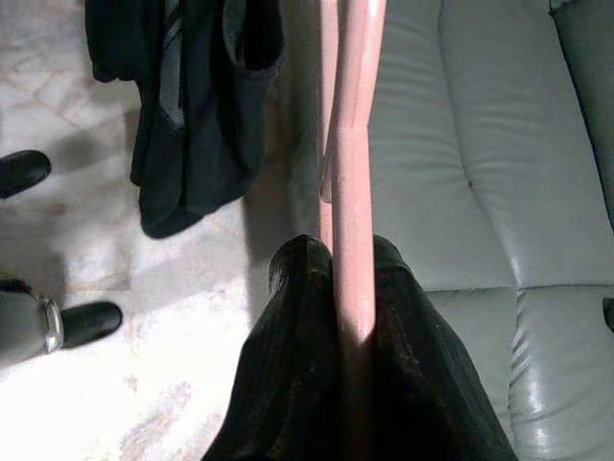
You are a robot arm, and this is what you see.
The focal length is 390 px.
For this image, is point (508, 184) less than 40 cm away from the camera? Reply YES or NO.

NO.

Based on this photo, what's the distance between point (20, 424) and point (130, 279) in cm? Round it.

Approx. 27 cm.

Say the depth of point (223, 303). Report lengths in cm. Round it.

Approx. 74 cm.

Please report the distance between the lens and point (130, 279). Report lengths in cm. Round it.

Approx. 70 cm.

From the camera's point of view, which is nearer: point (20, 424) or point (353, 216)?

Point (353, 216).

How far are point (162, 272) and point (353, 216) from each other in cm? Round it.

Approx. 71 cm.

